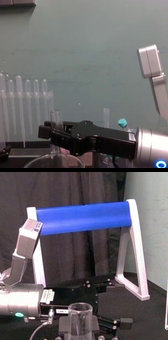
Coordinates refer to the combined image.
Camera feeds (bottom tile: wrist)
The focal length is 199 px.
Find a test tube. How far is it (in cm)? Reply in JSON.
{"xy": [80, 326], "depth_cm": 14.2}
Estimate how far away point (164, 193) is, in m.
0.942
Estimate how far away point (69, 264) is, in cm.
106.9
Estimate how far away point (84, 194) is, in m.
0.966
